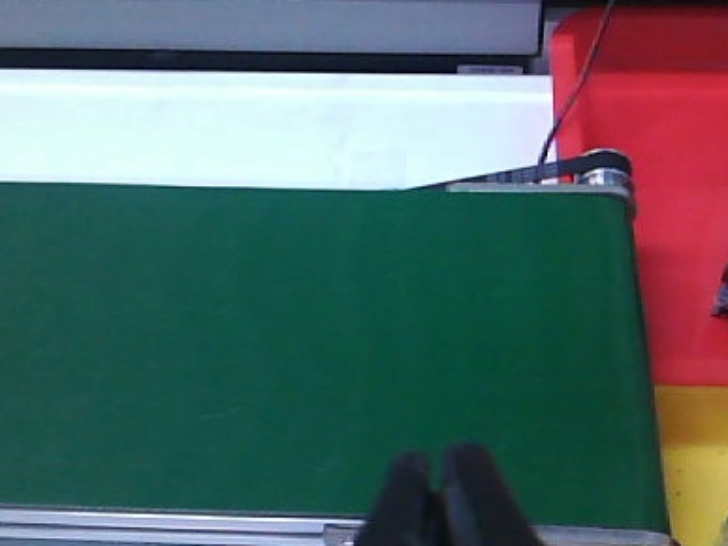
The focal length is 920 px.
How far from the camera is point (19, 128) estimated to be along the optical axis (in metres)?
0.544

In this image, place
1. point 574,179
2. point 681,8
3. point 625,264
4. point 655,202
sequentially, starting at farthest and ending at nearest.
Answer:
point 681,8, point 655,202, point 574,179, point 625,264

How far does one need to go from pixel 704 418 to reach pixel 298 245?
181 mm

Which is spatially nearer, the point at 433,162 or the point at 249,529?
the point at 249,529

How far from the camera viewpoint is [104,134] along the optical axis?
53.5 cm

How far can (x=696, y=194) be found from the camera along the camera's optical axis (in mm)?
469

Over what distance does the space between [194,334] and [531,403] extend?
128 millimetres

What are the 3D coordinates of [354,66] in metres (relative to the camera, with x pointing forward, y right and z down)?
(0.566, -0.006, -0.126)

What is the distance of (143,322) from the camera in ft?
1.174

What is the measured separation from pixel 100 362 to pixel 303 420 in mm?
81

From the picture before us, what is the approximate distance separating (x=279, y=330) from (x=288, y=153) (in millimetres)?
186

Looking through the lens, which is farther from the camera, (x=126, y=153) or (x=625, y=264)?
(x=126, y=153)

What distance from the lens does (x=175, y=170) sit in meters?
0.512

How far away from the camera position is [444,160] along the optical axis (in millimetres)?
501

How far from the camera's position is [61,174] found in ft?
1.695

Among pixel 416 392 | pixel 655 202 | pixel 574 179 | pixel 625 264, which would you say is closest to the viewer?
pixel 416 392

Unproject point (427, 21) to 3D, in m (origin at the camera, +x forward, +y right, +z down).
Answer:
(0.531, 0.037, -0.144)

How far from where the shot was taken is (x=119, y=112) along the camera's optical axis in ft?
1.796

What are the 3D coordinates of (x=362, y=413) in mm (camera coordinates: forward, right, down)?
(325, -1, 49)

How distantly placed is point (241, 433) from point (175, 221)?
0.107m

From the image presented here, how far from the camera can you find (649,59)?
52.3 centimetres

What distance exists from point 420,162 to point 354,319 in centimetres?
17.2

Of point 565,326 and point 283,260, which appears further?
point 283,260
